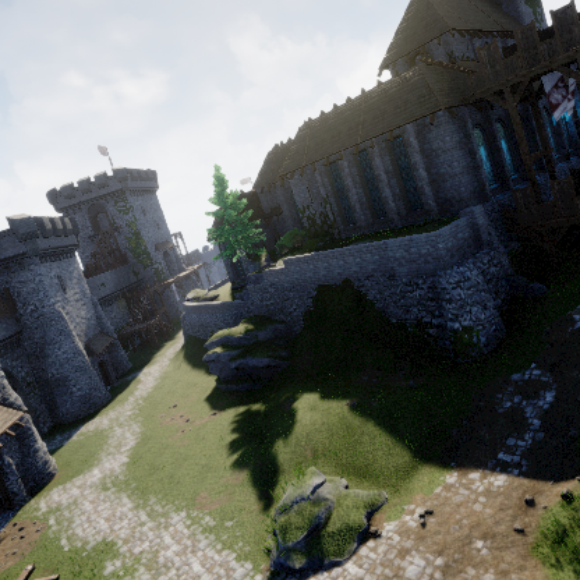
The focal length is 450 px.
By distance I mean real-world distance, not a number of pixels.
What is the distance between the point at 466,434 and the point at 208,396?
70.1 feet

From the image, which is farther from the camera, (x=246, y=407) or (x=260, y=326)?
(x=260, y=326)

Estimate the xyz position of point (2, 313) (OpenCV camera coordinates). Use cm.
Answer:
(-2181, 141, 3776)

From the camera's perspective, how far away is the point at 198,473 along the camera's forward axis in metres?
24.5

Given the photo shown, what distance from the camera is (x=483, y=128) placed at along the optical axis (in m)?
25.7

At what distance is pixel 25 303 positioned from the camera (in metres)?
40.1

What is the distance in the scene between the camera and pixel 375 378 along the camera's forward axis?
77.4ft

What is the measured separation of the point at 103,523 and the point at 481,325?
19.9 metres

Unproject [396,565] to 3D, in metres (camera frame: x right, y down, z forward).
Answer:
(3.33, 8.21, 14.32)

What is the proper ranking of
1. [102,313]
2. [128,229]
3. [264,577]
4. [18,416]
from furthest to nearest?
[128,229], [102,313], [18,416], [264,577]

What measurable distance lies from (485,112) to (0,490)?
35832 mm

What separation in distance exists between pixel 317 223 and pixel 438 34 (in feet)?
55.0

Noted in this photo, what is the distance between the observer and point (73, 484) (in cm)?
2894

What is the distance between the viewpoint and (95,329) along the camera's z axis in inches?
1892

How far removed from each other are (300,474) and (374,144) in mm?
19074

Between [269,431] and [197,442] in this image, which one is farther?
[197,442]

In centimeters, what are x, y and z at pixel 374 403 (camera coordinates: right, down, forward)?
(413, 528, 2169)

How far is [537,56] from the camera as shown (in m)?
19.9

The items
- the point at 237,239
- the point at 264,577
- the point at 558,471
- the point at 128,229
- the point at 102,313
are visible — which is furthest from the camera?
the point at 128,229

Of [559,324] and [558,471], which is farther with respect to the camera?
[559,324]

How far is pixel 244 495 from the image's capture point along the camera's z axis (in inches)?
830

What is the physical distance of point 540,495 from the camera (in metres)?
13.8

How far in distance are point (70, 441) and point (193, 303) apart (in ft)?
53.5
